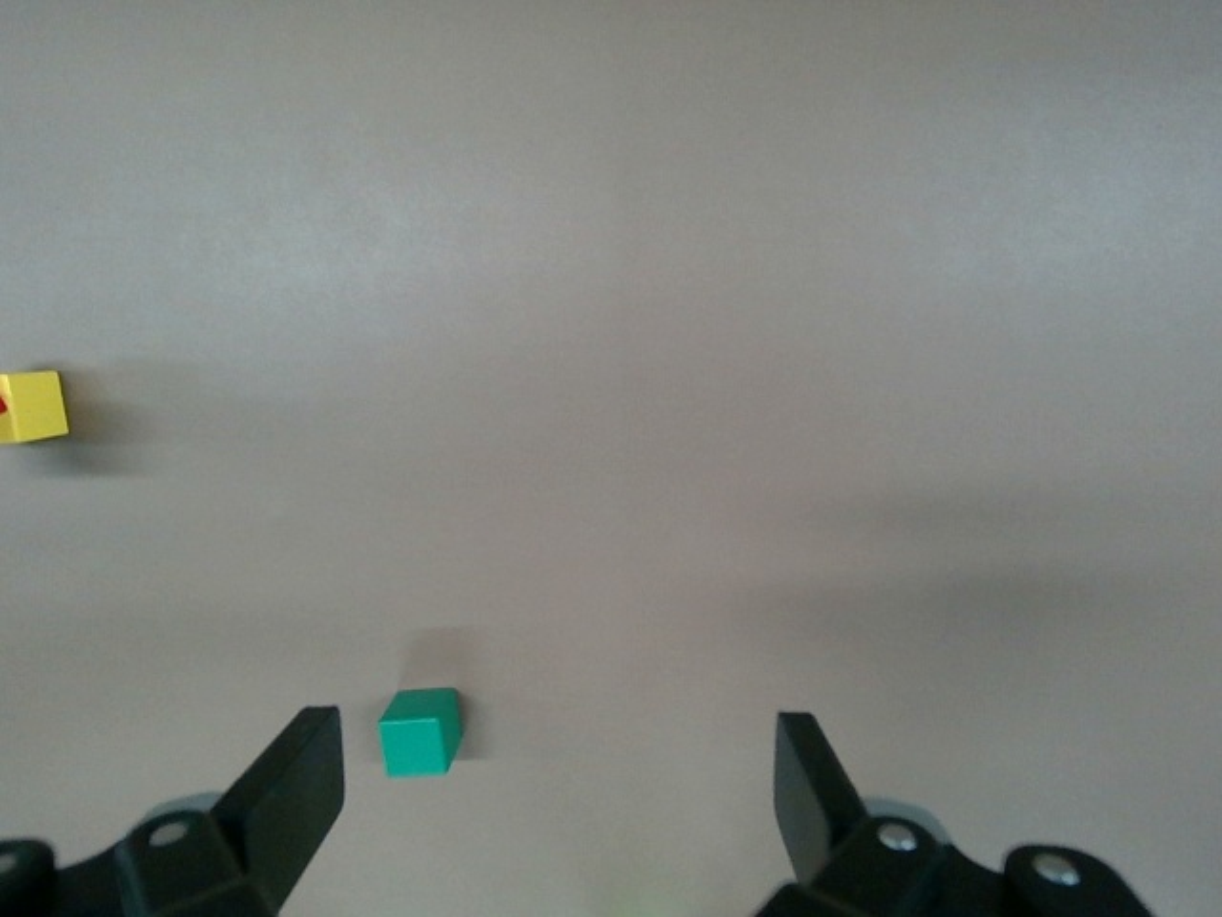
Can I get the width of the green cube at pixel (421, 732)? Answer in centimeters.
6.7
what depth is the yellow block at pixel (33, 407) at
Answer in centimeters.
54.7
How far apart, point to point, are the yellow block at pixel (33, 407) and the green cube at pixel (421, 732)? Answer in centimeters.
38.0
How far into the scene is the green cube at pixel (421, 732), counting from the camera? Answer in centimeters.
57.0
